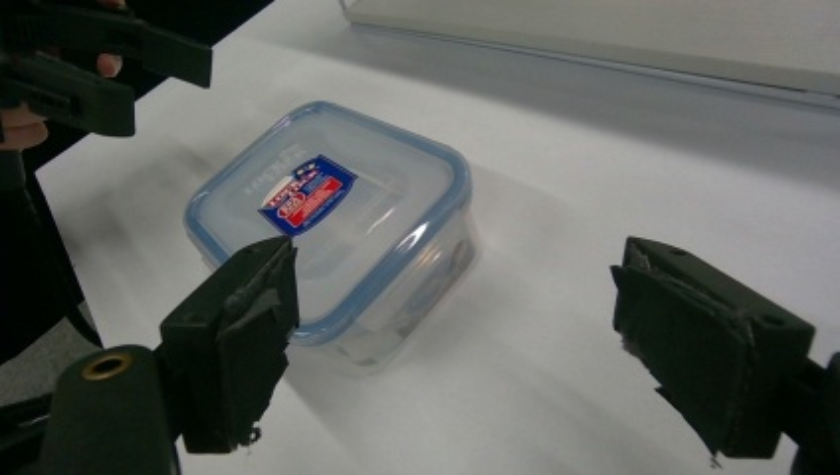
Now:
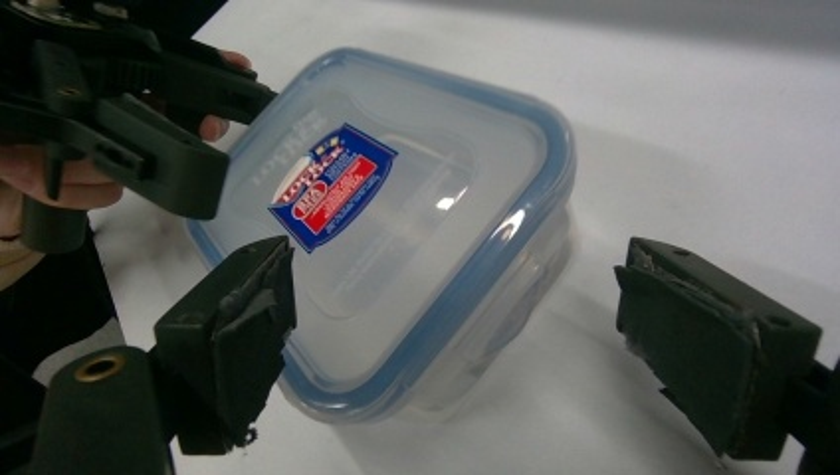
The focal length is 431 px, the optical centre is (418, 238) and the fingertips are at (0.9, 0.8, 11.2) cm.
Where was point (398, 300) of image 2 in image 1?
[350, 269]
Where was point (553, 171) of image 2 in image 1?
[454, 194]
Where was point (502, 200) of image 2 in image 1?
[420, 212]
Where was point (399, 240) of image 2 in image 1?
[353, 233]
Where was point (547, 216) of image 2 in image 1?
[448, 221]
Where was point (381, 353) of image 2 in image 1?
[335, 301]
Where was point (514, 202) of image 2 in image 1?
[426, 214]
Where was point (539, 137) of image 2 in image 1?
[449, 171]
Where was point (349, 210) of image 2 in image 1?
[321, 212]
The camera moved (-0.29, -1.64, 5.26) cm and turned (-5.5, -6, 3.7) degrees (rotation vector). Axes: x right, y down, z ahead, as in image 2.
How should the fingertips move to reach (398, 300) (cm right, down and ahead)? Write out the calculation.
Same point in image 1: (350, 269)
Lens distortion: small
Corrected for the turn = (350, 269) rotated by (5.5, 6, -3.7) degrees = (397, 230)
Parallax in y = 230 − 300 = -70 px
Pixels from centre = 230 − 238 = -8 px
Depth = (focal length × move down − pixels from centre × move ahead) / parallax = (431 × (-1.64) − (-8) × 5.26) / (-70) = (-706.84 − (-42.08)) / (-70) = -664.76 / (-70) = 9.5 cm
Right of the camera = (x − centre x) × depth / focal length = (398 − 418) × 9.5 / 431 = -0.4 cm
Down from the camera = (y − centre y) × depth / focal length = (300 − 238) × 9.5 / 431 = 1.4 cm
Offset = (right, down, depth) − fingertips = (-0.4, 1.4, 9.5) − (0.9, 0.8, 11.2) = (-1.3, 0.6, -1.7) cm
Between the fingers? yes
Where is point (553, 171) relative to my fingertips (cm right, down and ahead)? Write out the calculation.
Same point in image 1: (454, 194)
Lens distortion: small
Corrected for the turn = (454, 194) rotated by (5.5, 6, -3.7) degrees = (497, 147)
Parallax in x = 497 − 553 = -56 px
Pixels from centre = 497 − 418 = 79 px
Depth = (focal length × move right − pixels from centre × move ahead) / parallax = (431 × (-0.29) − 79 × 5.26) / (-56) = (-124.99 − 415.54) / (-56) = -540.53 / (-56) = 9.7 cm
Right of the camera = (x − centre x) × depth / focal length = (553 − 418) × 9.7 / 431 = 3.0 cm
Down from the camera = (y − centre y) × depth / focal length = (171 − 238) × 9.7 / 431 = -1.5 cm
Offset = (right, down, depth) − fingertips = (3.0, -1.5, 9.7) − (0.9, 0.8, 11.2) = (2.1, -2.3, -1.5) cm
Between the fingers? no
